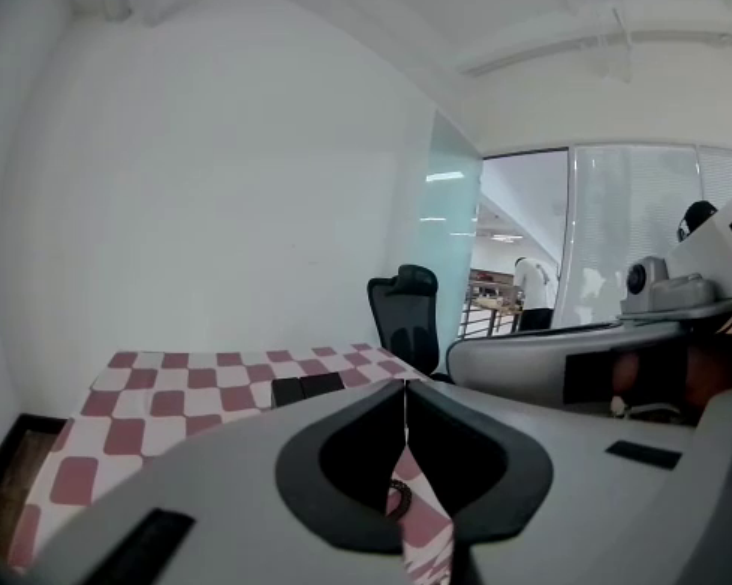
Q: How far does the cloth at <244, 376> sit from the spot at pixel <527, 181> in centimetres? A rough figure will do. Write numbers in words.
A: three hundred four centimetres
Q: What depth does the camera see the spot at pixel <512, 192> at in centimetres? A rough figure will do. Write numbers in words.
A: two hundred twenty-one centimetres
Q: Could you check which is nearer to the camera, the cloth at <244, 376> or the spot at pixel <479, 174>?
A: the cloth at <244, 376>
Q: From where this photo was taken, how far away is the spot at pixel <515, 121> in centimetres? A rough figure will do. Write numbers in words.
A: one hundred fifty-six centimetres
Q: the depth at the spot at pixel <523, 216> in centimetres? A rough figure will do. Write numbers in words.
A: two hundred fifteen centimetres
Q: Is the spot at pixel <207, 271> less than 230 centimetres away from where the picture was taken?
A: yep
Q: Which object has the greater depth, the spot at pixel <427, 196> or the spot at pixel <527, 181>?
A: the spot at pixel <527, 181>
